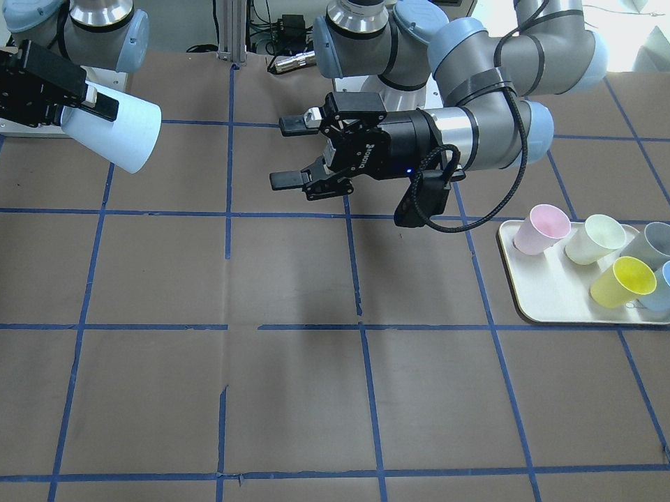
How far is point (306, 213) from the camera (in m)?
0.984
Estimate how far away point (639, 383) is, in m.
0.837
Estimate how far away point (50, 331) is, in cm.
83.5
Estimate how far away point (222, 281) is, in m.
0.896
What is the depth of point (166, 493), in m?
0.718
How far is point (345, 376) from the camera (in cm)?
82.0
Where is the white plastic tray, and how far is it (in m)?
(549, 288), 0.917 m
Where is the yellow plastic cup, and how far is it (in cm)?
(621, 285), 85.0 cm
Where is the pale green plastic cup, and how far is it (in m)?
(599, 235), 0.932 m
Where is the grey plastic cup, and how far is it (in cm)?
(657, 244), 91.1 cm
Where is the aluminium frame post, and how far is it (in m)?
(232, 14), 1.091 m
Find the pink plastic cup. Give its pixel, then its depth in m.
(545, 224), 0.939 m
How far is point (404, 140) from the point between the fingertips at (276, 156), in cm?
13.8
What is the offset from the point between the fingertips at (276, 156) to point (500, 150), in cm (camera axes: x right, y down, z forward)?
25.2, -1.0, 1.3
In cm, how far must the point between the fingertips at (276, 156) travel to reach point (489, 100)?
25.4
